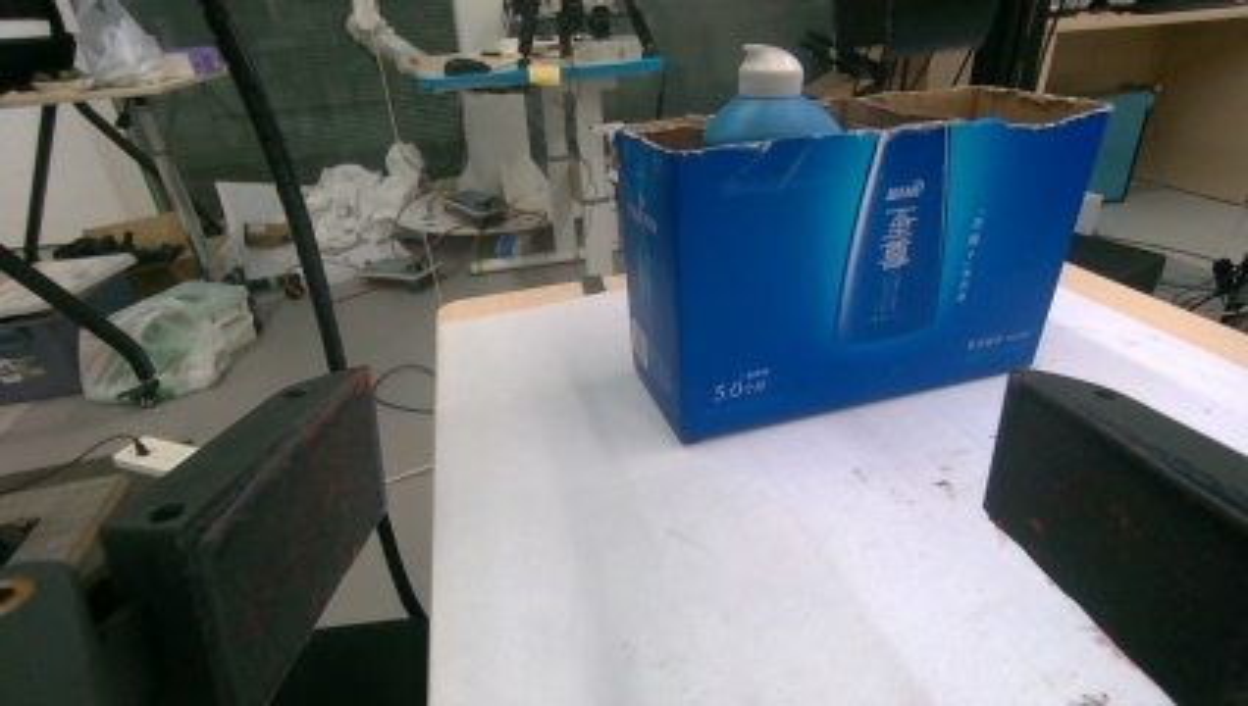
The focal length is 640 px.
Prompt: Which side should I shove the box at column 843, row 257 from, left or right, so it slides out of the frame across the more distant side edge?
Response: right

Prompt: To centre the box at column 843, row 257 in the shot, which way should the camera pan, left or right?
Response: right

